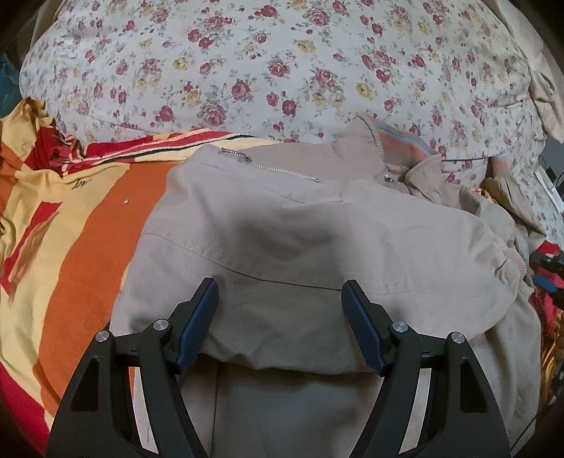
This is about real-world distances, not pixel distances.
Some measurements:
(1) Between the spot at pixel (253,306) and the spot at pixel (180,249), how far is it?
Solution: 5.7 cm.
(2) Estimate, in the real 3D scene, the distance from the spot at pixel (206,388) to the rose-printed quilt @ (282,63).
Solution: 33.7 cm.
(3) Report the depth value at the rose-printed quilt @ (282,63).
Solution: 22.5 cm.
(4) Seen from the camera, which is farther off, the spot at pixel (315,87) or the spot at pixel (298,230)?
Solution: The spot at pixel (315,87).
